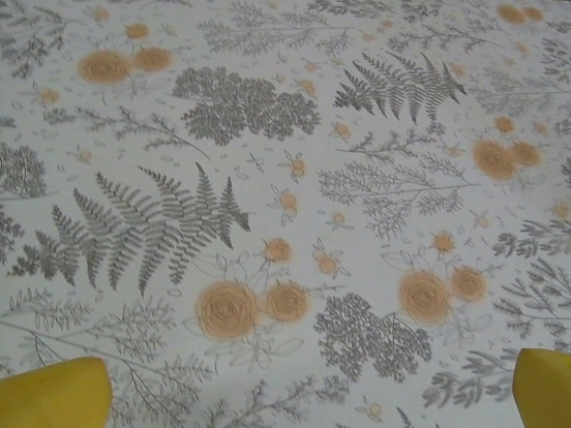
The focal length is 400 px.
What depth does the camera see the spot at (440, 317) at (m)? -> Its depth is about 0.293 m.
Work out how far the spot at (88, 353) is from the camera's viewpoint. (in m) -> I'd estimate 0.244 m.
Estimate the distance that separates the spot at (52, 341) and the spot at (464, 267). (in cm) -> Approximately 29.7 cm.
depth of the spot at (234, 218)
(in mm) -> Roughly 305 mm from the viewpoint.
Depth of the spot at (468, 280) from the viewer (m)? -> 0.313 m, roughly.
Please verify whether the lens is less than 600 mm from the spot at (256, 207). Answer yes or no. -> Yes.
